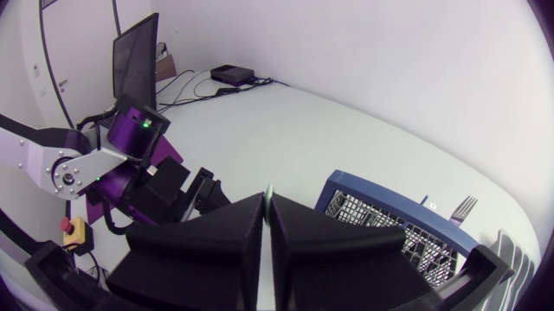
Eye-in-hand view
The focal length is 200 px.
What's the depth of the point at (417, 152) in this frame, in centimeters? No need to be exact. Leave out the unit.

47

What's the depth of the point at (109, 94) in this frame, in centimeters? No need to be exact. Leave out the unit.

175

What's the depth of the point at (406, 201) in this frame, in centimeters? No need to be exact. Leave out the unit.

12

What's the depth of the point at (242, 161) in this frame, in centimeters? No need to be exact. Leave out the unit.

49

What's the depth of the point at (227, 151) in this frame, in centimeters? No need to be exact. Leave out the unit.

53

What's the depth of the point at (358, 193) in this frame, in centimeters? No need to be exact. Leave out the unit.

15

